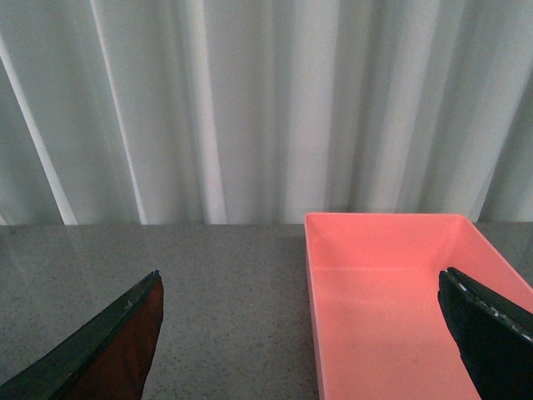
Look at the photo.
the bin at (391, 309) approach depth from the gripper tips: 25.8 cm
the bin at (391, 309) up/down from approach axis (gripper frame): down by 29.7 cm
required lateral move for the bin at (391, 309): right
